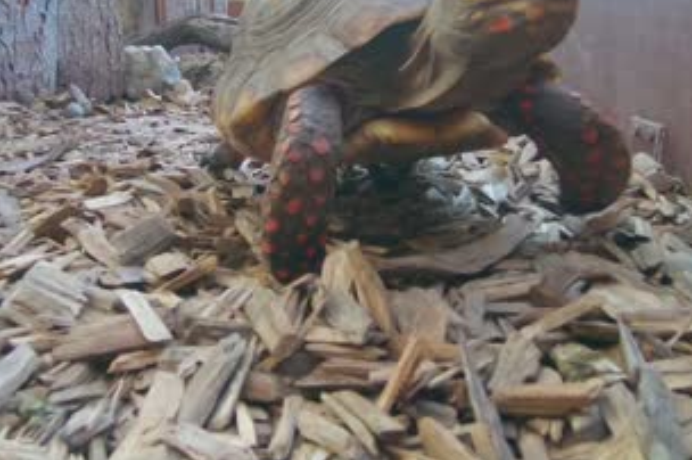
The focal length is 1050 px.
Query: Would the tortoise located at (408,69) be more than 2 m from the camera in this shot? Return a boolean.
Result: false
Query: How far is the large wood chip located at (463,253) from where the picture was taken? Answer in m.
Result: 0.737
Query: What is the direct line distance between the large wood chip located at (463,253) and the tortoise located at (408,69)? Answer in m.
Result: 0.137
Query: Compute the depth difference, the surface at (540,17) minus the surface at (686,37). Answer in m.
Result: -0.276
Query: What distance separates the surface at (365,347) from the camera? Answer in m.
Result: 0.616
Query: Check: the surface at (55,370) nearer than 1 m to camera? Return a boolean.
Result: true
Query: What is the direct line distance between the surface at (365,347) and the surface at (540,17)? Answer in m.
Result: 0.228
